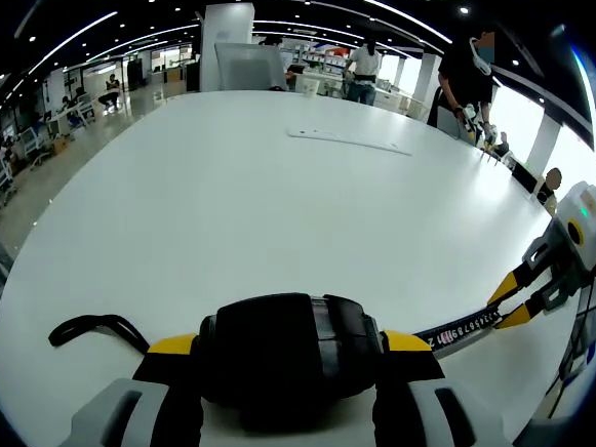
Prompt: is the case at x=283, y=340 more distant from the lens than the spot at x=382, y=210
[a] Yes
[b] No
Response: [b] No

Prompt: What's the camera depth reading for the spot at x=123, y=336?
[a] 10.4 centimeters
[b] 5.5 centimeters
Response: [a] 10.4 centimeters

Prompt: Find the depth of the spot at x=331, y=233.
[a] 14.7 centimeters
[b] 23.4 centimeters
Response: [b] 23.4 centimeters

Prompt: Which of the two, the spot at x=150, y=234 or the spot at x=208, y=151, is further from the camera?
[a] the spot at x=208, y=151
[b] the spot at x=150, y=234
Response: [a] the spot at x=208, y=151

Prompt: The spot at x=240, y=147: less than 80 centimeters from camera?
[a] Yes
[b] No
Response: [a] Yes

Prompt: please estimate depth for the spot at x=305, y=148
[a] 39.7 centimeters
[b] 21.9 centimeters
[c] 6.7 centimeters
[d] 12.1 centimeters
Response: [a] 39.7 centimeters

